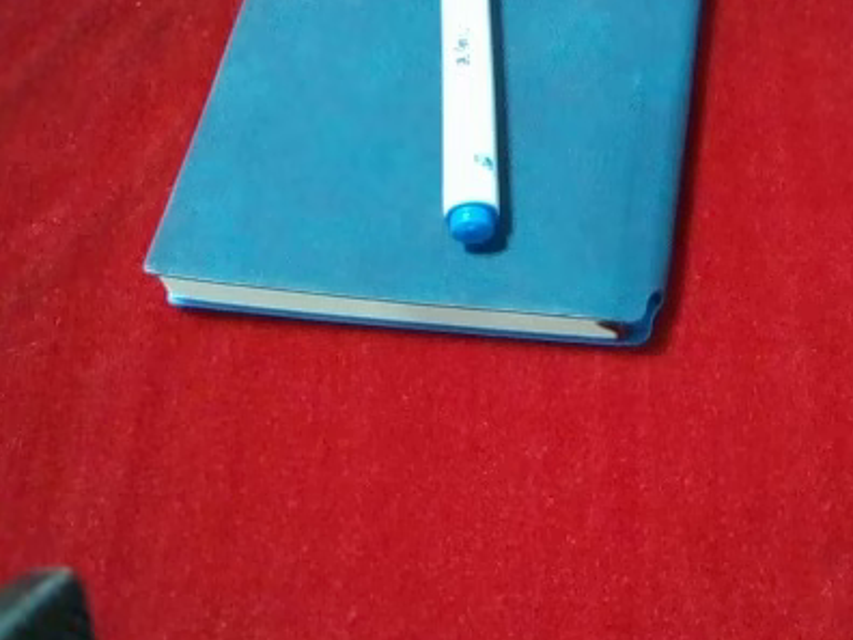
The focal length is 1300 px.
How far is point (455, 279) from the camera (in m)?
0.378
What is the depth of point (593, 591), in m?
0.344
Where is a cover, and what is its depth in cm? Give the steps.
Location: (599, 85)
Edges: (226, 52), (689, 98)
Size in pixels = √((689 - 226)² + (98 - 52)²) = 465 px
True size ≈ 15.1 cm
Distance = focal length × true size / size in pixels = 1300 × 15.1 / 465 = 42.2 cm
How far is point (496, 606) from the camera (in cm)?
34.3
